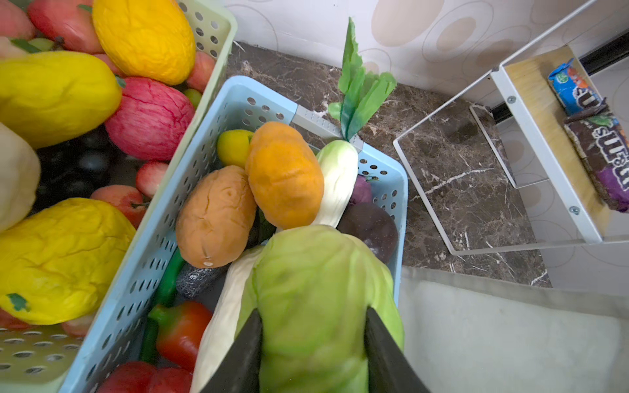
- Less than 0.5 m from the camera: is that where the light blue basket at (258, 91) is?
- Yep.
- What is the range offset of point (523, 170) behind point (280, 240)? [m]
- 0.455 m.
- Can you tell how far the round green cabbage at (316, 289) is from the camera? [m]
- 0.083 m.
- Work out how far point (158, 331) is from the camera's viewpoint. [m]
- 0.177 m.
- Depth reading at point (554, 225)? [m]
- 0.507 m.
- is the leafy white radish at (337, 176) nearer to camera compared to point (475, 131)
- Yep.
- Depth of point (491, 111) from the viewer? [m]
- 0.554 m.
